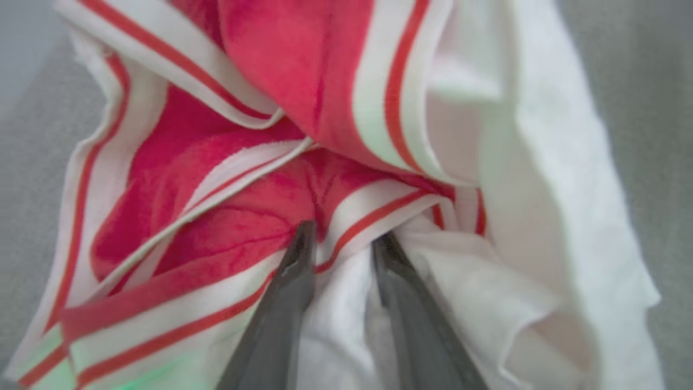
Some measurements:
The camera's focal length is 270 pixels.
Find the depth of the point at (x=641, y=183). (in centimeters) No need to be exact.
~15 cm
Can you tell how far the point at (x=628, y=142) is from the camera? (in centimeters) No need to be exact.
~16 cm
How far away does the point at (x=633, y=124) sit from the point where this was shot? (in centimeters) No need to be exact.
~16 cm
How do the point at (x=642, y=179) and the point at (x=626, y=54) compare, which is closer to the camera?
the point at (x=642, y=179)
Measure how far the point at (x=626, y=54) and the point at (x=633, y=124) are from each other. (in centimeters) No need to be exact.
~6 cm
